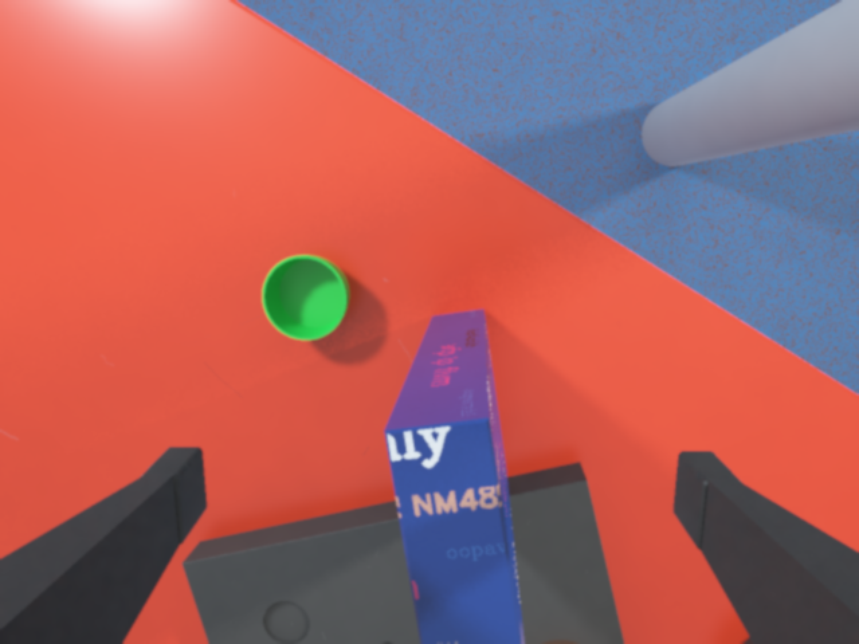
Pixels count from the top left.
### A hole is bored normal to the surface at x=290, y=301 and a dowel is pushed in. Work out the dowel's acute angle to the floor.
89°.

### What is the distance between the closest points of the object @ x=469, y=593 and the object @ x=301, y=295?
4 cm.

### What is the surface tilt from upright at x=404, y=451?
90°.

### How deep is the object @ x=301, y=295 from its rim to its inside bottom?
2 cm.

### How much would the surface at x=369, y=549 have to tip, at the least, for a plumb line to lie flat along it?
90°.

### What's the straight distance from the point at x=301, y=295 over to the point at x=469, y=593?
20 cm.

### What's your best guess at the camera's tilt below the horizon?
79°.

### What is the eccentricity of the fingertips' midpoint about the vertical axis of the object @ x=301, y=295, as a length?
8 cm.

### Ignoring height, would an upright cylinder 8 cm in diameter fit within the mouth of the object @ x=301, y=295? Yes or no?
No.

